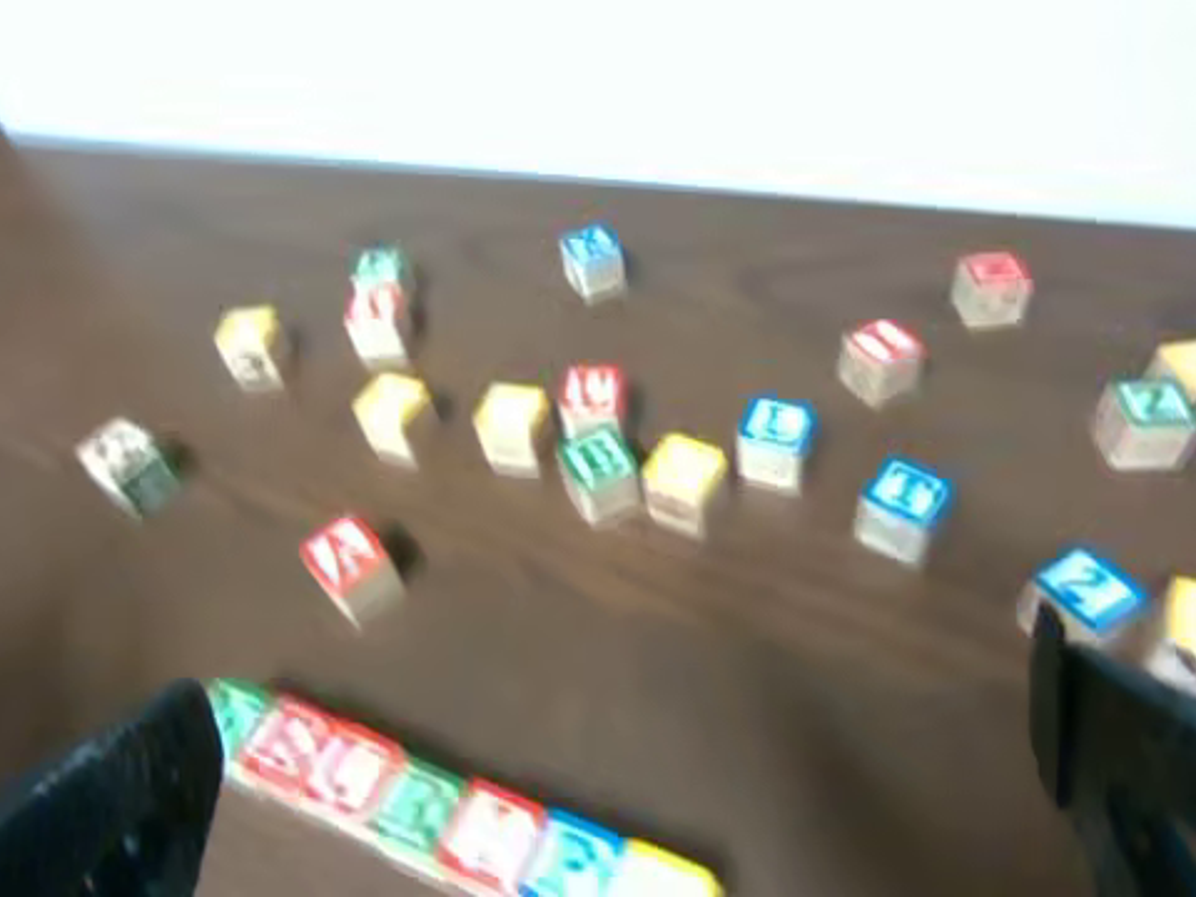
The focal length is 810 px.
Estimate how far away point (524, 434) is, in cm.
40.4
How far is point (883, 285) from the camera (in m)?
0.495
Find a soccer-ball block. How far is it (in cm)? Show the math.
Pixel: (880, 352)
Opposite edges: (851, 332), (909, 390)
Apparent size = sqrt((909 - 851)^2 + (390 - 332)^2) = 82 px
Physical size ≈ 4.4 cm
Depth = focal length * physical size / apparent size = 810 * 4.4 / 82 = 43.5 cm
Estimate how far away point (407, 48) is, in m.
0.596
